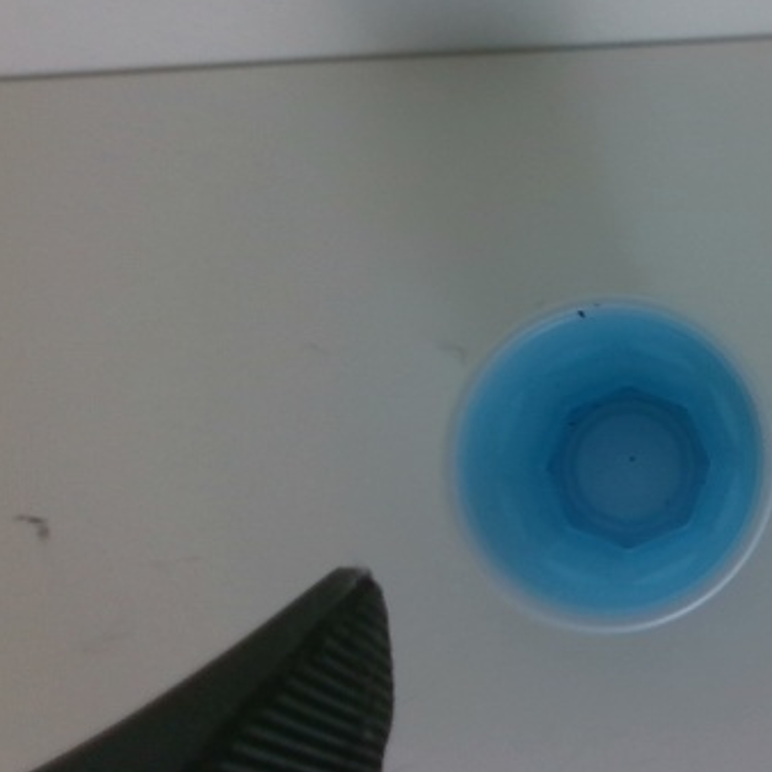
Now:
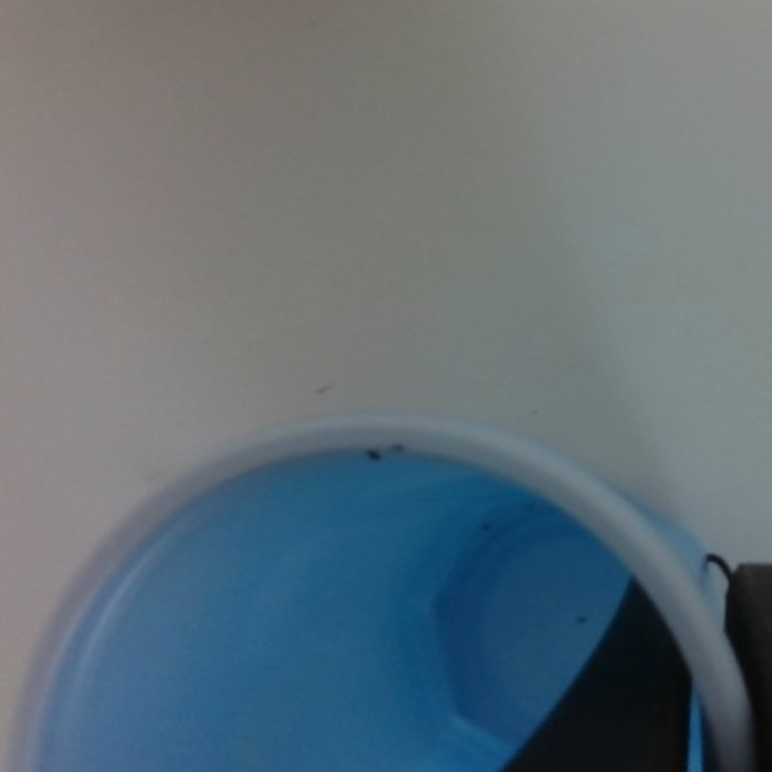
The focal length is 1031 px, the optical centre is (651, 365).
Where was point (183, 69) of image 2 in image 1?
[455, 110]
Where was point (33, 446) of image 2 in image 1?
[353, 326]
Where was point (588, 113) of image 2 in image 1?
[692, 147]
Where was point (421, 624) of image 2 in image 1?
[584, 435]
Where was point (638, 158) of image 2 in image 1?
[720, 175]
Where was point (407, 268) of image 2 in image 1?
[583, 231]
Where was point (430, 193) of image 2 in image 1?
[598, 188]
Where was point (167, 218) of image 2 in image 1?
[441, 196]
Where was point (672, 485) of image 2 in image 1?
[732, 362]
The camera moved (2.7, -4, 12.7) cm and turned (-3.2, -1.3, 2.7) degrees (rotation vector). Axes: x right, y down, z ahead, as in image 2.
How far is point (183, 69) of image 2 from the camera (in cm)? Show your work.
Same point in image 1: (455, 110)
Lens distortion: small
Without the rotation = (455, 110) rotated by (3.2, 1.3, -2.7) degrees = (463, 58)
Parallax in x = 463 - 183 = 280 px
Pixels from centre = 463 - 651 = -188 px
Depth = (focal length × move right - pixels from centre × move ahead) / parallax = (1031 × 2.7 - (-188) × 12.7) / 280 = (2783.7 - (-2387.6)) / 280 = 5171.3 / 280 = 18.5 cm
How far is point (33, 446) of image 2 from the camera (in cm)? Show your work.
Same point in image 1: (353, 326)
Lens distortion: small
Without the rotation = (353, 326) rotated by (3.2, 1.3, -2.7) degrees = (374, 282)
Parallax in x = 374 - 33 = 341 px
Pixels from centre = 374 - 651 = -277 px
Depth = (focal length × move right - pixels from centre × move ahead) / parallax = (1031 × 2.7 - (-277) × 12.7) / 341 = (2783.7 - (-3517.9)) / 341 = 6301.6 / 341 = 18.5 cm
